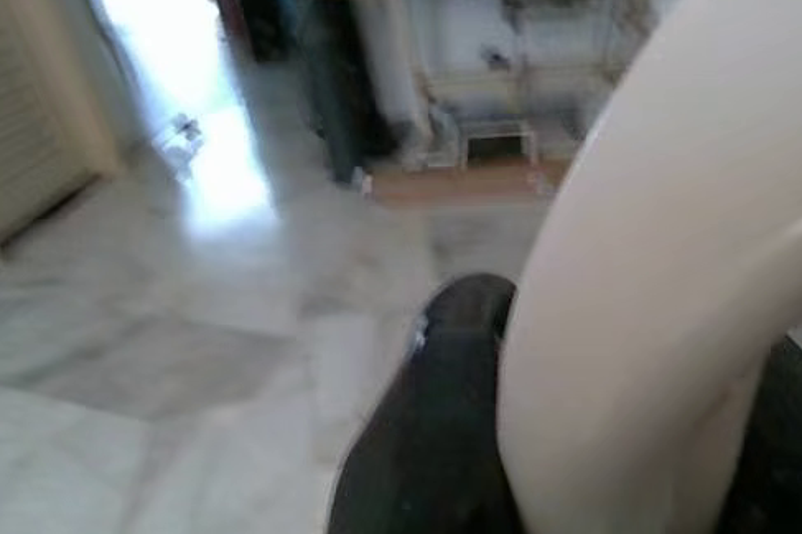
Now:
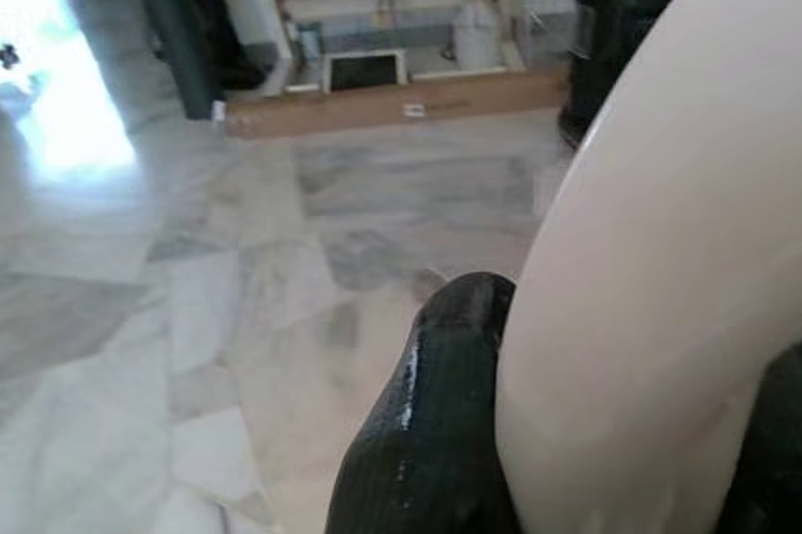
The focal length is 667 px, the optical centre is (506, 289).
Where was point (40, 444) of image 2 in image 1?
[202, 477]
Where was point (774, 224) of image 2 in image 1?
moved
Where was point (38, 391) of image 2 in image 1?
[202, 428]
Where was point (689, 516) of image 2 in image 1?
on the gripper
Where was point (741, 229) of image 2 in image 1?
moved
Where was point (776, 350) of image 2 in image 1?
on the gripper
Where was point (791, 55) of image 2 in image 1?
moved
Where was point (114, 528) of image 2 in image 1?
out of view
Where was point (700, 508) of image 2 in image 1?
on the gripper
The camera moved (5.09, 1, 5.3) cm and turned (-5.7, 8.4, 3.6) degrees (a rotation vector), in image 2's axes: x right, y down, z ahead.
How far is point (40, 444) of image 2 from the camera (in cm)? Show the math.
Same point in image 1: (202, 477)
Lens distortion: small
Corrected for the turn = (202, 477) rotated by (5.7, -8.4, -3.6) degrees = (96, 442)
Disparity in x = 96 - 40 = 56 px
Pixels from centre = 96 - 506 = -410 px
Depth = (focal length * move right - pixels from centre * move ahead) / disparity = (667 * 5.09 - (-410) * 5.3) / 56 = (3395.03 - (-2173)) / 56 = 5568.03 / 56 = 99.4 cm
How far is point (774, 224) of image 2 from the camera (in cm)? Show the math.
Same point in image 1: it moved, so can't triangulate
Estimated depth ~ 7.3 cm
